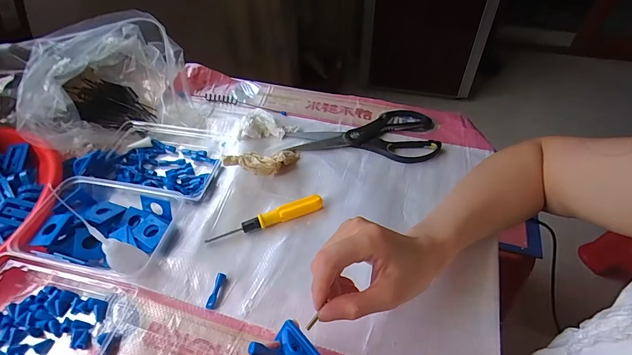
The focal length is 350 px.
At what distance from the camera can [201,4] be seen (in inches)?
56.41

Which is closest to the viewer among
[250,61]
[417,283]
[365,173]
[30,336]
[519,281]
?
[417,283]

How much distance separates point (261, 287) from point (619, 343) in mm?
304

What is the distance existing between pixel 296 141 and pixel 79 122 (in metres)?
0.312

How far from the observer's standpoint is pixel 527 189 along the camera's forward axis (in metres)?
0.385

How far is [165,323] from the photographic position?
1.152 feet

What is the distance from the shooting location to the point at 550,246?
73.4cm

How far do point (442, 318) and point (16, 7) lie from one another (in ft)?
2.676

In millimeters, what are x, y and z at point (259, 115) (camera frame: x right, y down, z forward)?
(-88, -97, 546)

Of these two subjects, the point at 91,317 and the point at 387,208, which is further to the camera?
the point at 387,208

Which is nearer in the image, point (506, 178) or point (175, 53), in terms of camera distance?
point (506, 178)

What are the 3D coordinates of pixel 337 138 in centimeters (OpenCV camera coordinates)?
(3.2, -5.8, 52.9)

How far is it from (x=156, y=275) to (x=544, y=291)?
28.84 inches

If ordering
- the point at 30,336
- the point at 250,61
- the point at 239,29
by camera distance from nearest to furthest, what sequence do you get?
the point at 30,336 → the point at 239,29 → the point at 250,61

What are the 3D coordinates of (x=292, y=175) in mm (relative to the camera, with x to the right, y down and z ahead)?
(-32, -3, 482)

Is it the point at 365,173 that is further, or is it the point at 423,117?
the point at 423,117

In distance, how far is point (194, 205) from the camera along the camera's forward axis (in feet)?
1.492

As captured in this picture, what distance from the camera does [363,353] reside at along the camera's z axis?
32.7 centimetres

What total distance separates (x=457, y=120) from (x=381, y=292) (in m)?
0.374

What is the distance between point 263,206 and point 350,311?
0.714 feet

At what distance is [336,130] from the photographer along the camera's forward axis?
0.544 metres

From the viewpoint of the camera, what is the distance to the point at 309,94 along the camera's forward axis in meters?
0.619

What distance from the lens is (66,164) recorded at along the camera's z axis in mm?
492
